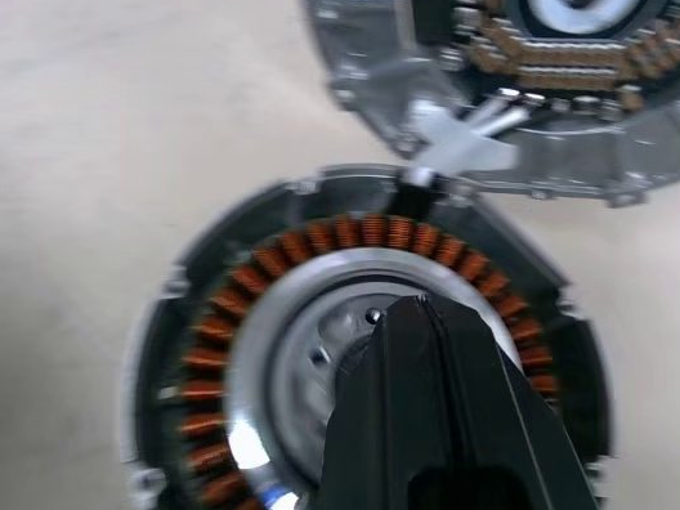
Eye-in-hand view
Q: what is distance between the lid at (562, 62) and point (147, 490)
(Unit: centimeters)
A: about 10.4cm
Q: Looking at this photo, would you say point (71, 108) is nearer to the camera than the lid at (562, 62)?
A: no
Q: How far from the camera would you say point (122, 247) is in centimeters?
A: about 12.8cm
Q: is point (329, 274) more distant from the lens than point (147, 490)
A: yes
Q: Tell me if point (52, 237) is nearer to the camera than 23cm.
A: yes
Q: Estimate the true distance between point (122, 247) and point (329, 274). (Unit: centimeters)
A: about 5.5cm
Q: What's the spatial distance between point (466, 166) and point (71, 108) in centimeters?
A: about 10.6cm
Q: From where this photo was taken, how far away is point (466, 166) in centimeters?
A: about 10.8cm
